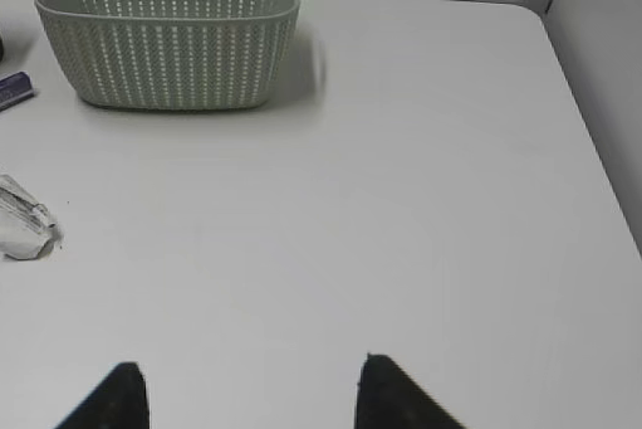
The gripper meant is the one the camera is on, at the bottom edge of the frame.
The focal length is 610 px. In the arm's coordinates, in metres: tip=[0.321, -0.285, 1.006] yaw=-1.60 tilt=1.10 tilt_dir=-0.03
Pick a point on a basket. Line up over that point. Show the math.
Basket: at (167, 55)
Going straight down, the gripper lands: below the image
Error right in the image ≈ -0.061 m
Error up in the image ≈ 0.380 m
Image right, in the arm's axes = (cos(yaw), sin(yaw)) = (cos(-1.60), sin(-1.60)) = (-0.029, -1.000)
Image up, in the arm's axes = (-sin(yaw), cos(yaw)) = (1.000, -0.029)
Move = error right × image right + error up × image up = -0.061 × (-0.029, -1.000) + 0.380 × (1.000, -0.029) = (0.382, 0.050) m
Target = tip + move = (0.321, -0.285) + (0.382, 0.050) = (0.703, -0.235) m
Distance to move = √(0.382² + 0.050²) = 0.385 m
Lined up before the move (within 0.02 m)? 0.385 ≥ 0.02, so no
